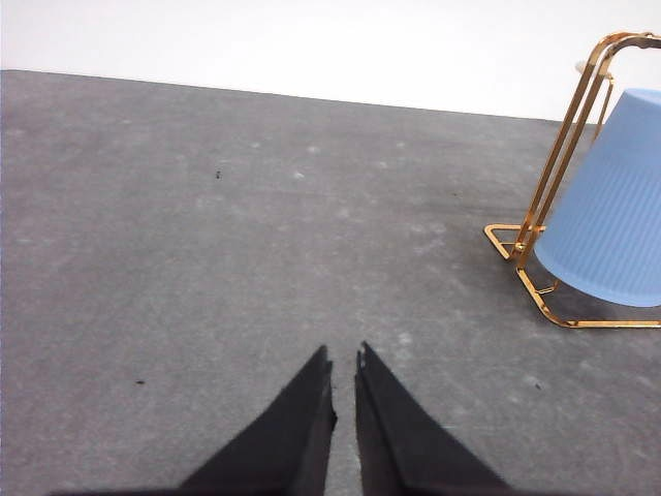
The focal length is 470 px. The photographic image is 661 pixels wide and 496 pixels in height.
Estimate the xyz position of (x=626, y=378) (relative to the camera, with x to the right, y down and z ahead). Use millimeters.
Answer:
(173, 81, 290)

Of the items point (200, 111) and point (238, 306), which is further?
point (200, 111)

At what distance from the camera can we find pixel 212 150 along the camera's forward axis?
0.498 metres

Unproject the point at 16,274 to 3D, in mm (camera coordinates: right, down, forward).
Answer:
(-208, 17, 300)

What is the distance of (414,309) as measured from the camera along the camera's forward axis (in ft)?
1.051

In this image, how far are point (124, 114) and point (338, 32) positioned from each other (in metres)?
0.301

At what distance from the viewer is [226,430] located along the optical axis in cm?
22.6

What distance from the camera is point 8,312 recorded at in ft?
0.892

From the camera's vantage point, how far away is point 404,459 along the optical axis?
0.076 meters

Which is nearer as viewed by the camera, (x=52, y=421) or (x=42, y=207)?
(x=52, y=421)

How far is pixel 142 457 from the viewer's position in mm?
211

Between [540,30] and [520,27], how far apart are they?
31 mm

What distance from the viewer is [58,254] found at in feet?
1.053

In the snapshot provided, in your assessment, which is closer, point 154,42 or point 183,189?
point 183,189

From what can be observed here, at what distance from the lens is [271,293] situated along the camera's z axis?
314 mm

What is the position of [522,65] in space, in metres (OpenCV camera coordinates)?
(0.260, -0.266, 0.690)

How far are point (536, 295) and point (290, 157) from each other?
0.287 meters

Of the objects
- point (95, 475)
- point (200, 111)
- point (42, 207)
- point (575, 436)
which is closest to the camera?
point (95, 475)

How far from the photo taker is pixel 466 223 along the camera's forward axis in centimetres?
43.1

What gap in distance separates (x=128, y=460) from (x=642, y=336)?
1.066 ft

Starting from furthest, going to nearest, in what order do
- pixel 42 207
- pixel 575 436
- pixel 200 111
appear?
1. pixel 200 111
2. pixel 42 207
3. pixel 575 436

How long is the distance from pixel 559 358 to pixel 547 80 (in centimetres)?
54.3

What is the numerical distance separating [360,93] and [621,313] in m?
0.483
